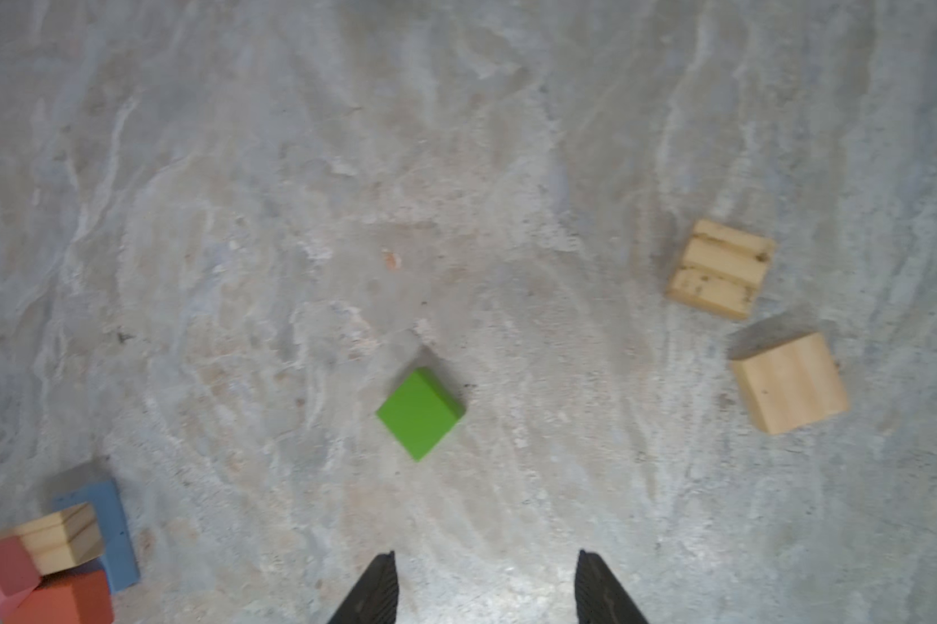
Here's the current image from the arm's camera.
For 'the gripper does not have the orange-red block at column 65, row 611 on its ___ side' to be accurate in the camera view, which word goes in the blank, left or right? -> right
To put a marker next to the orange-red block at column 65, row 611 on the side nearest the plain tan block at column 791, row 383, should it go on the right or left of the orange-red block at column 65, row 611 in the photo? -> right
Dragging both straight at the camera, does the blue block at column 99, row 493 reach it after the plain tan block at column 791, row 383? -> yes
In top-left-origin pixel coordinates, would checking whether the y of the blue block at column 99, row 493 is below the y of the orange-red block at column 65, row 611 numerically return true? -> yes
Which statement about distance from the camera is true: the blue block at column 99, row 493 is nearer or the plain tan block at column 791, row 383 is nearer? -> the plain tan block is nearer
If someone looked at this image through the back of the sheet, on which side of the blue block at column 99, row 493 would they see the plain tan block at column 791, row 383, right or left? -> left
